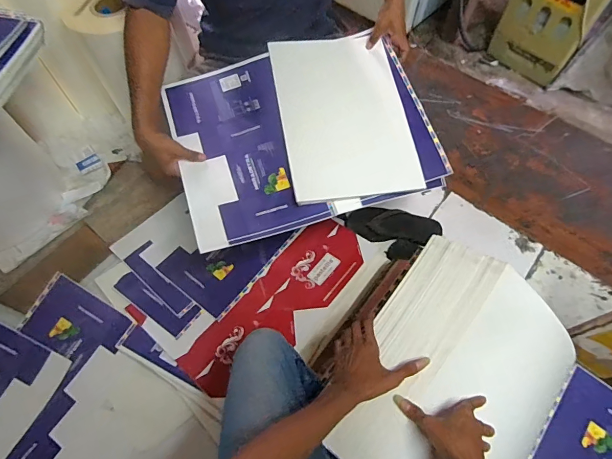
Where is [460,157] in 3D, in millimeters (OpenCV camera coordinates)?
(498, -231, 1211)

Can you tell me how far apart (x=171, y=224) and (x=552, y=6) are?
1.379 meters

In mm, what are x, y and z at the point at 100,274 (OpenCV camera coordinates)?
(-523, 114, 989)

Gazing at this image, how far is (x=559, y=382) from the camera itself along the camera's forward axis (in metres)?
0.740

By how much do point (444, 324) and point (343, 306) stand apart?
0.349 metres

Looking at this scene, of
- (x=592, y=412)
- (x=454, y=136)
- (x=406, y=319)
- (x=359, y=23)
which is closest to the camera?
(x=406, y=319)

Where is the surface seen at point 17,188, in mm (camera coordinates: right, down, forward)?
(-668, -95, 902)

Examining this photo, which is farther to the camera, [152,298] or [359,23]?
[359,23]

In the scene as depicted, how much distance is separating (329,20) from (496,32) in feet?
2.541

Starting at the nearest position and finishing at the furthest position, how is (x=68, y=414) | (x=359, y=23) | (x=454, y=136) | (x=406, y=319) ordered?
1. (x=406, y=319)
2. (x=68, y=414)
3. (x=454, y=136)
4. (x=359, y=23)

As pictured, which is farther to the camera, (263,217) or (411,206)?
(411,206)

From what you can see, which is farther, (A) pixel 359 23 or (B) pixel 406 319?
(A) pixel 359 23

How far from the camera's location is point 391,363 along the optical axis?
2.000 feet

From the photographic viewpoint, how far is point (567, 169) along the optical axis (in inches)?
45.50

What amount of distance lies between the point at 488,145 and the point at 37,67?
1.312 meters

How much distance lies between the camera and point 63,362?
918 millimetres

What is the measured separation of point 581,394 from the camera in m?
0.747

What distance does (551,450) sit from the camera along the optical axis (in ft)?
2.321

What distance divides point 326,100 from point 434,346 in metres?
0.606

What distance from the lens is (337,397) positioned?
21.58 inches

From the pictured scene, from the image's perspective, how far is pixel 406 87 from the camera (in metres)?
0.923

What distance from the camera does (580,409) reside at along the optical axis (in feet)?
2.420

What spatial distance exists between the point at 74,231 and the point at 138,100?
384 millimetres
